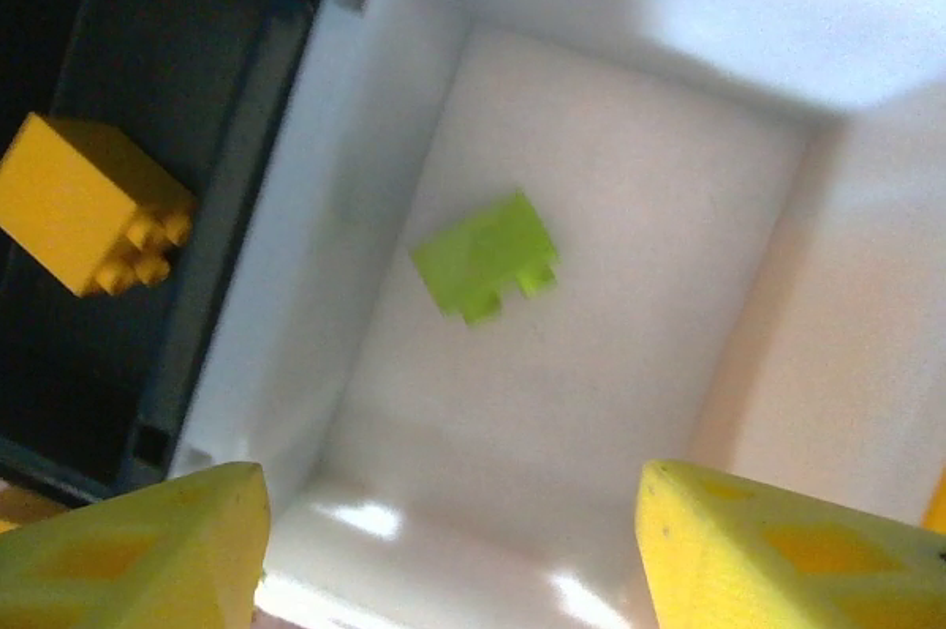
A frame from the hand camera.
**Question:** Estimate the straight-line distance from the gripper tips to the white bin at pixel [698, 62]. Answer in mm. A rough figure will do. Tell me briefly.
**Answer:** roughly 120 mm

